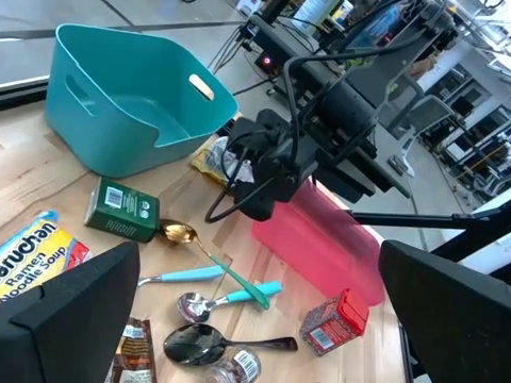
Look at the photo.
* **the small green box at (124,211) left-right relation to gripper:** Left.
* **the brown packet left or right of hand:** Left.
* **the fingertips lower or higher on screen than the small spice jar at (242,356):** Higher.
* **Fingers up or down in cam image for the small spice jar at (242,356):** Down.
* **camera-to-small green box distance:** 40.5 cm.
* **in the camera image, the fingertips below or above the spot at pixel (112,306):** Above.
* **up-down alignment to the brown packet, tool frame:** Down by 19.6 cm.
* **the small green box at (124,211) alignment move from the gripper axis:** Left by 13.6 cm / down by 10.1 cm.
